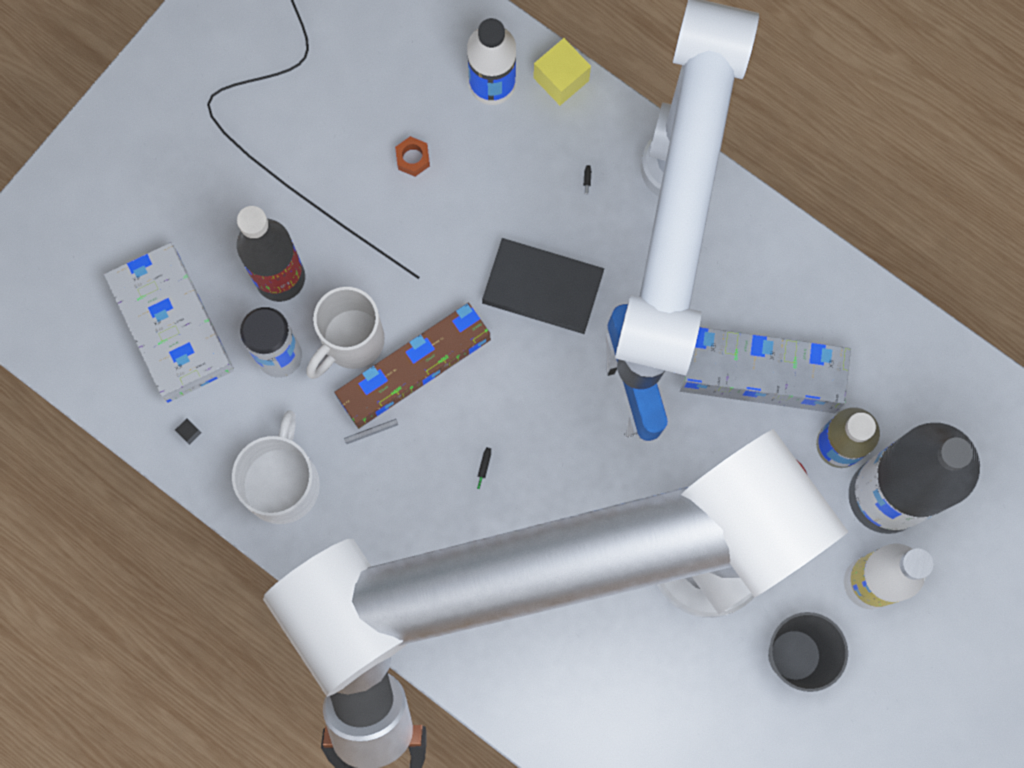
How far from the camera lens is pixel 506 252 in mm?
1997

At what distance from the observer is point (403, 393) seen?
77.00 inches

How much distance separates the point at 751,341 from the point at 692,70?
429 millimetres

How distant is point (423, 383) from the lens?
6.482 feet

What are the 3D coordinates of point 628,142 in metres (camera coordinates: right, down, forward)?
(0.139, -0.288, 2.047)

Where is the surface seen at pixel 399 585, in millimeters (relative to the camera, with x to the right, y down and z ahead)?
(-100, 179, 1519)

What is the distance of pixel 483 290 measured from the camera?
201.0 cm

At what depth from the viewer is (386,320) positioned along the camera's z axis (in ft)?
6.569

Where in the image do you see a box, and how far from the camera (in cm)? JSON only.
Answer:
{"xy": [768, 370], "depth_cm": 192.9}

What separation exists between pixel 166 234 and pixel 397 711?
67.7cm

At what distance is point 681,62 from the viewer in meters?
1.614

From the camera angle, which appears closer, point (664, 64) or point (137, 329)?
point (137, 329)

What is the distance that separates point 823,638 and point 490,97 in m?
0.735

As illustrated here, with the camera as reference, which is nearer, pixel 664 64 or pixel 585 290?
pixel 585 290

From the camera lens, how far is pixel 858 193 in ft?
9.115

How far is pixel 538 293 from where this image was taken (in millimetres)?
1988

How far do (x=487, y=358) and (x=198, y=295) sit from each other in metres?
0.345

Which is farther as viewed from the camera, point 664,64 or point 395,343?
point 664,64
